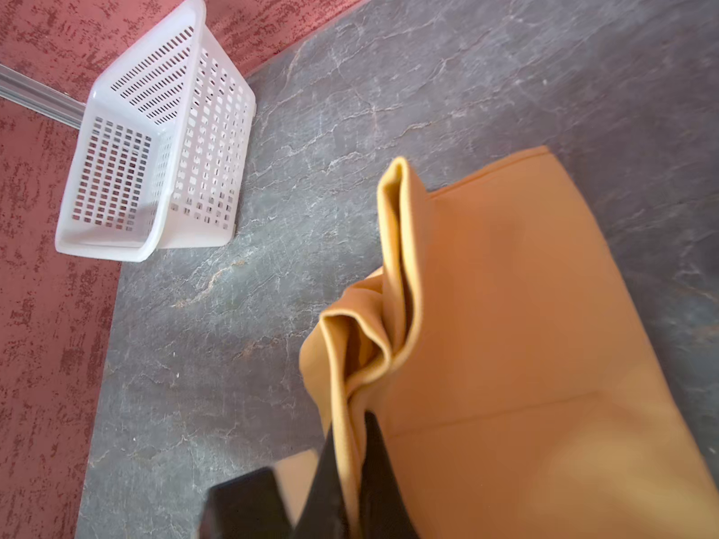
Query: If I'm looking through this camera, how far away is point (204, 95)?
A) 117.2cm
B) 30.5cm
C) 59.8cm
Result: B
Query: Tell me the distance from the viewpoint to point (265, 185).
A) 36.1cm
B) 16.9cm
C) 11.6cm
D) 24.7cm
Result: A
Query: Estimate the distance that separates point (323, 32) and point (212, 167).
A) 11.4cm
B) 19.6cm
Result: B
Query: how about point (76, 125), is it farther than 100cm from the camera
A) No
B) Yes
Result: A
